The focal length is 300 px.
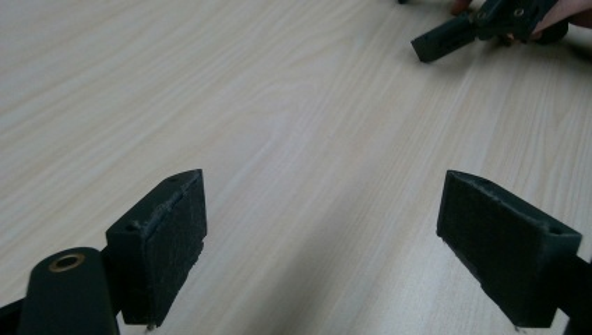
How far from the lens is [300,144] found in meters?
0.194

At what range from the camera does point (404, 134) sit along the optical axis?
0.679 ft

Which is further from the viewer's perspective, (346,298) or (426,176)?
(426,176)

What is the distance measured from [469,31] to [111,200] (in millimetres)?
268

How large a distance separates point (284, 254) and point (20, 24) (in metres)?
0.263

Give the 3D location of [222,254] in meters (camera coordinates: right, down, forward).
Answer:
(-0.037, 0.044, 0.153)

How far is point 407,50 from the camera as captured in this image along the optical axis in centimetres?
25.7

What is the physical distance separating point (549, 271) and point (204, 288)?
13.1 cm

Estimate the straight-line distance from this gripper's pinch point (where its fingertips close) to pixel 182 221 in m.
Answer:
0.052

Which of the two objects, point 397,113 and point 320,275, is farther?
point 397,113

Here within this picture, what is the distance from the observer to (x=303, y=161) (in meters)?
0.188

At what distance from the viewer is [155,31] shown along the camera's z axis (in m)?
0.238

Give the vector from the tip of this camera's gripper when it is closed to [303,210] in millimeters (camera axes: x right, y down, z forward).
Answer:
(-5, 16, 57)

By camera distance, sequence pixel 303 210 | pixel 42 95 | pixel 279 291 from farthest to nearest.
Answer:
1. pixel 42 95
2. pixel 303 210
3. pixel 279 291

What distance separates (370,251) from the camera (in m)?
0.161

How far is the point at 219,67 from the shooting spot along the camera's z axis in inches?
8.81

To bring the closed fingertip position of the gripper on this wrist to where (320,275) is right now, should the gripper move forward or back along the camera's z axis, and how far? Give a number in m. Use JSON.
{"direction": "forward", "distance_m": 0.039}

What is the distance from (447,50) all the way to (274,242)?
0.665 feet

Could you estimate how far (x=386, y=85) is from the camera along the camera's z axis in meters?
0.231

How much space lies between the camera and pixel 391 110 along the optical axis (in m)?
0.217

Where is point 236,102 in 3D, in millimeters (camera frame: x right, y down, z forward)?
(-41, -45, 207)

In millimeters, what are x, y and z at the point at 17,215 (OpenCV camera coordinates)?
(-142, 24, 153)

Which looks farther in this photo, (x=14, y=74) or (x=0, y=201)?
(x=14, y=74)

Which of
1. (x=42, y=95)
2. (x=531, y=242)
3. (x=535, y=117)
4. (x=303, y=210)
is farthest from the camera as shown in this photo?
(x=535, y=117)

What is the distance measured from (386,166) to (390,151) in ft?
0.043

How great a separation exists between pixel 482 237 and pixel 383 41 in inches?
8.79

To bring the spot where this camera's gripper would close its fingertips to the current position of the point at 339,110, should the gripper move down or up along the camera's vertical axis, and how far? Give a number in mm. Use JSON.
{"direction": "up", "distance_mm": 47}
